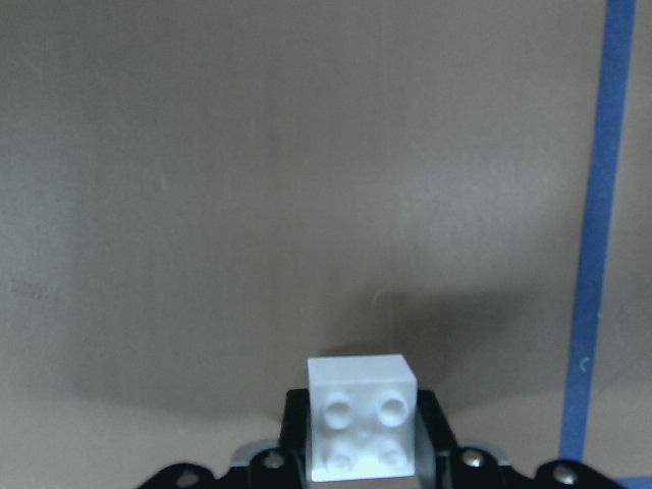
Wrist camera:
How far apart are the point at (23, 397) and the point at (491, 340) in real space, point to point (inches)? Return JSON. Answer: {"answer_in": 6.8}
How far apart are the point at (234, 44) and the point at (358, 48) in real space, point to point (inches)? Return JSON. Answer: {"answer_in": 1.6}
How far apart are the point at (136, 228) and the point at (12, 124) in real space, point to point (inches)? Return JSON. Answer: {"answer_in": 2.0}
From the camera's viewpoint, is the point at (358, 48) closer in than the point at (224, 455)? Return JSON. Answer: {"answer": true}
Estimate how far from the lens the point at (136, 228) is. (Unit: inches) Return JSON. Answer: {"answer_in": 6.4}
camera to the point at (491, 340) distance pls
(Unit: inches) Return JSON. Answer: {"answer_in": 6.9}
